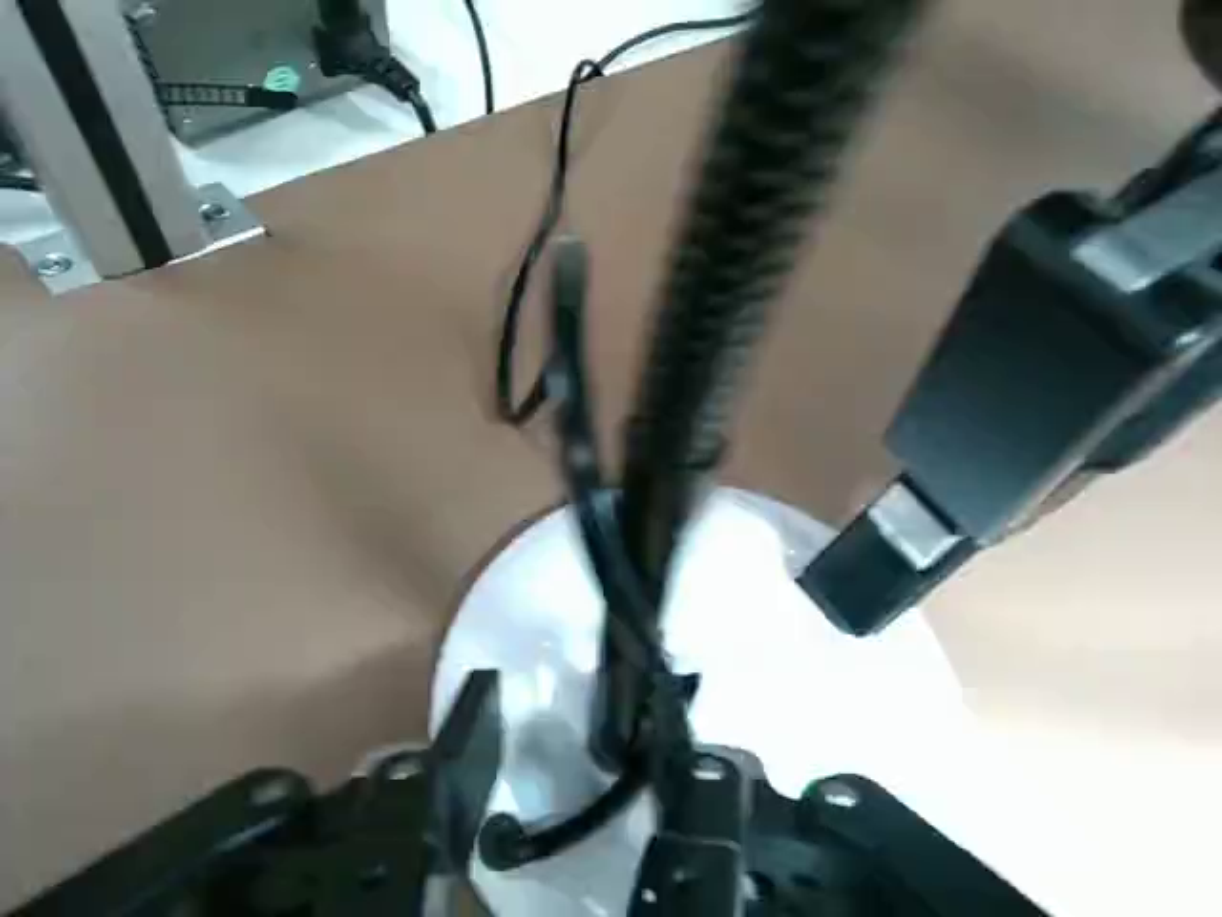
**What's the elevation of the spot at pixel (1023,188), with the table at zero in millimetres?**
It's 0 millimetres up.

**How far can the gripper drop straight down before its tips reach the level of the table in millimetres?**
I'd estimate 41 millimetres.

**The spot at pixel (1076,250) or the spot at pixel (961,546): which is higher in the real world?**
It's the spot at pixel (1076,250).

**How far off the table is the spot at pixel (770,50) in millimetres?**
Its height is 175 millimetres.

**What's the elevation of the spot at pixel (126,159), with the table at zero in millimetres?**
Its height is 46 millimetres.

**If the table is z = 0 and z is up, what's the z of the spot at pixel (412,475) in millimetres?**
It's 0 millimetres up.

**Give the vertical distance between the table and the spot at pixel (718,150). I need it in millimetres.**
Its height is 167 millimetres.

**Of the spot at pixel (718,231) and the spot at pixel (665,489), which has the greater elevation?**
The spot at pixel (718,231) is higher.

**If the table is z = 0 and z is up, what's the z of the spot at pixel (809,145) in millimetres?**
It's 170 millimetres up.

